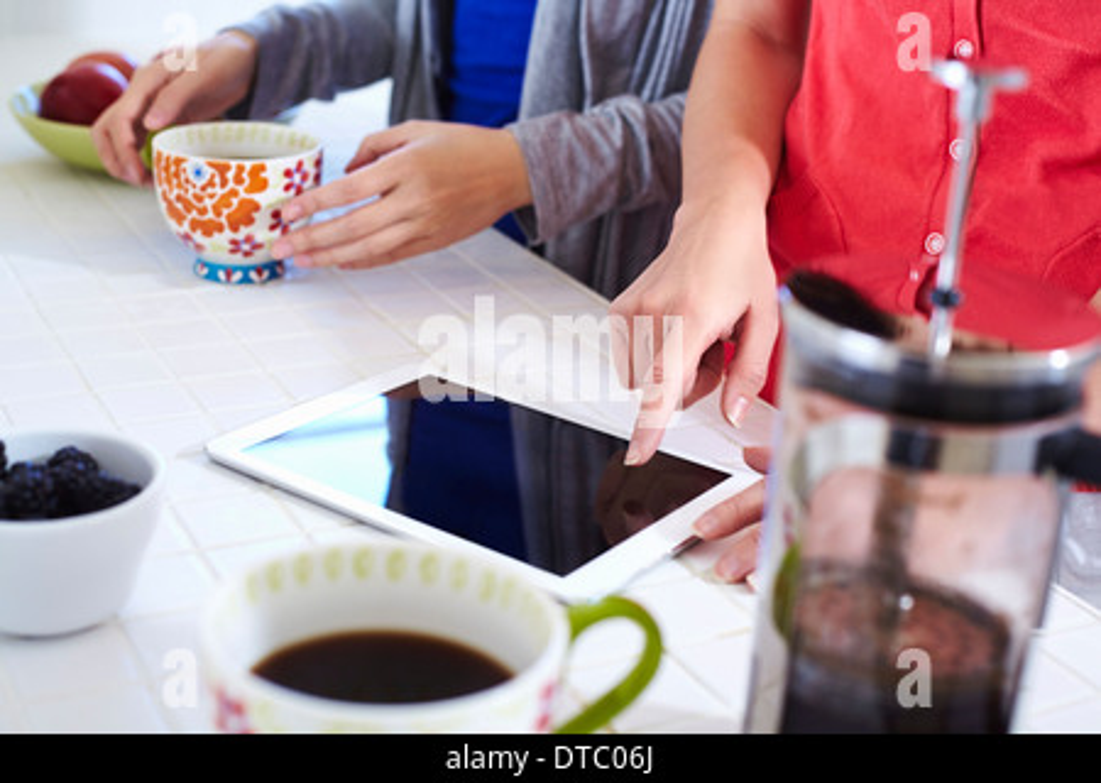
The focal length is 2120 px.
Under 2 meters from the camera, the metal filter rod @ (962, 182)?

Yes.

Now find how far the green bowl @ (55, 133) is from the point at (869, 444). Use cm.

81.9 centimeters.

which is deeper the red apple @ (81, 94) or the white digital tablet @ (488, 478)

The red apple.

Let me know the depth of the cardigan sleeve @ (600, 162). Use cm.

139.4 centimeters.

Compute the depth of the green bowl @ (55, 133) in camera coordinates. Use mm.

1431 millimeters.

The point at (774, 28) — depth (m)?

1.280 meters.

